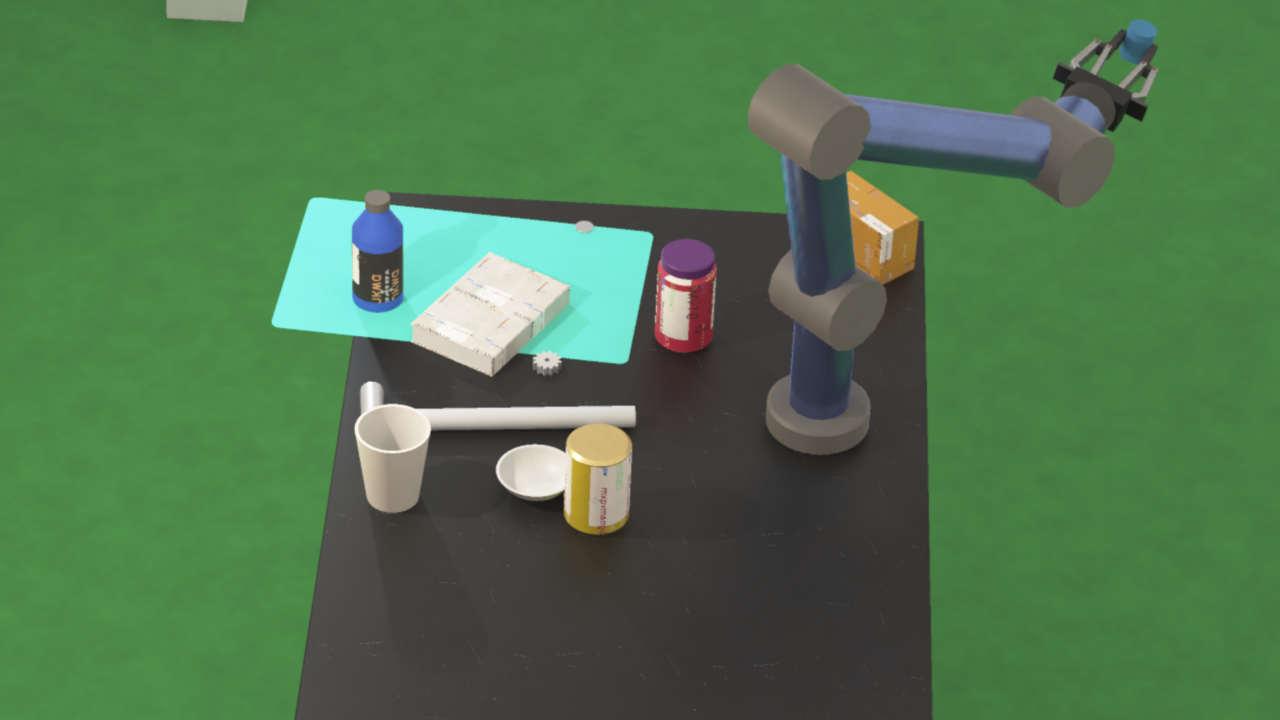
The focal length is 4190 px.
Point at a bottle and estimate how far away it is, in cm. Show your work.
Position in the image: (377, 256)
Edge pixels: (352, 251), (403, 251)
Size in pixels = 403 - 352 = 51 px
True size ≈ 6.1 cm
Depth = focal length · true size / size in pixels = 4190 · 6.1 / 51 = 501.2 cm
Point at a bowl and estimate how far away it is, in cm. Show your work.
Position in the image: (533, 472)
Edge pixels: (497, 473), (564, 473)
Size in pixels = 564 - 497 = 67 px
True size ≈ 7.8 cm
Depth = focal length · true size / size in pixels = 4190 · 7.8 / 67 = 487.8 cm
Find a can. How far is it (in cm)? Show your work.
Position in the image: (597, 479)
Edge pixels: (595, 534), (599, 424)
Size in pixels = √((599 - 595)² + (534 - 424)²) = 110 px
True size ≈ 12.6 cm
Depth = focal length · true size / size in pixels = 4190 · 12.6 / 110 = 479.9 cm
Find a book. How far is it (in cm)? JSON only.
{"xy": [490, 314], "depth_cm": 502.1}
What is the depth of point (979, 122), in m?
4.694
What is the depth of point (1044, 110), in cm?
476.9
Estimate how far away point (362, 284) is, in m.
5.039
